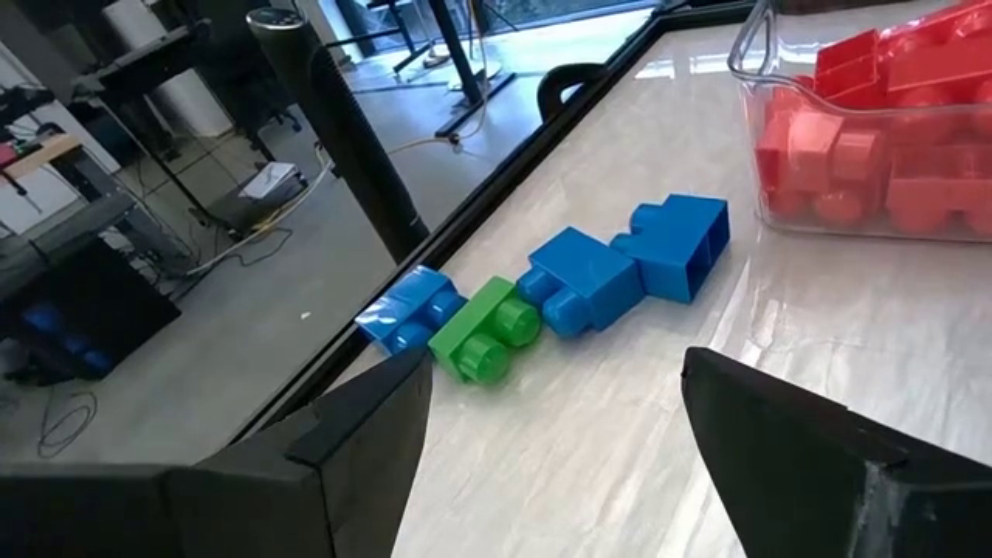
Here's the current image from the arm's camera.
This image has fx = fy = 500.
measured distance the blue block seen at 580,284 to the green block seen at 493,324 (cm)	5.9
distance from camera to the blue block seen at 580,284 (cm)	30.1
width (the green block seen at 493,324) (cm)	6.1
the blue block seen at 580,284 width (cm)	5.9
